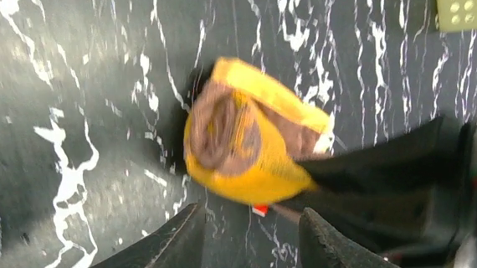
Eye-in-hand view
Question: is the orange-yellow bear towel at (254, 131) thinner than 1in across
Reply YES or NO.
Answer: NO

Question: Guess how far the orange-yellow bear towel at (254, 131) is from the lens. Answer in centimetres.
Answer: around 19.9cm

